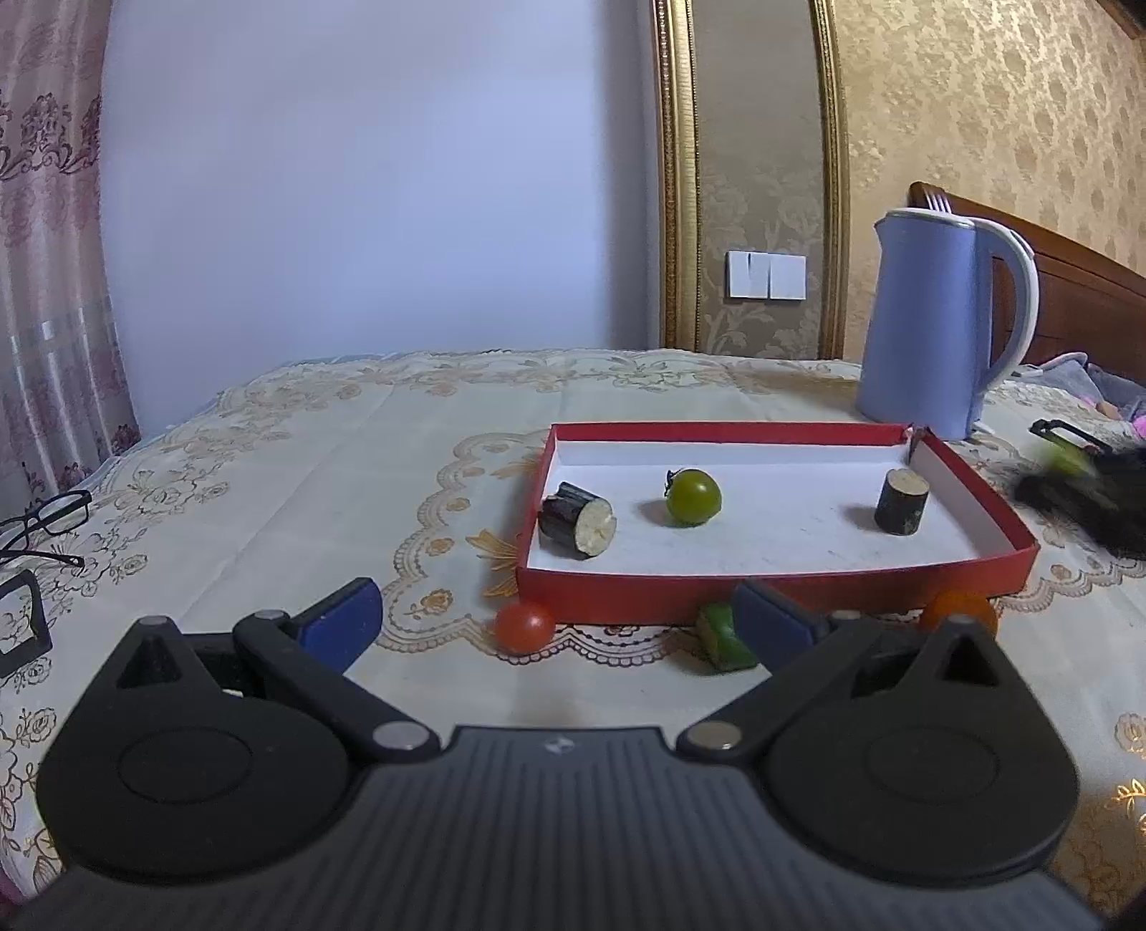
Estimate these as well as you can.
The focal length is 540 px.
How far away does the green tomato at [690, 489] sit from the point where this was shot?
323 millimetres.
Determine the physical width of the green tomato at [690, 489].
36 millimetres.
From this vantage point, how far off is the blue kettle at [929, 373]?
438 millimetres.
Estimate the real-world distance between the green tomato at [690, 489] and the blue kettle at [929, 373].
328 millimetres.
